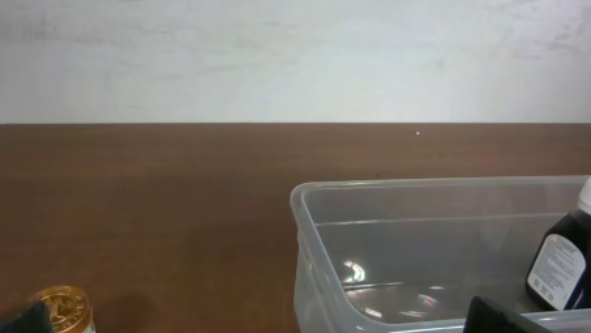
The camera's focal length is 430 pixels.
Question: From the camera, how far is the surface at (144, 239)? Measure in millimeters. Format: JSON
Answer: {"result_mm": 377}

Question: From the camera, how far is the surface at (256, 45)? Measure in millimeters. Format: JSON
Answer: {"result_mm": 587}

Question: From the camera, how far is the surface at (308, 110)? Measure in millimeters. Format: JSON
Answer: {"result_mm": 652}

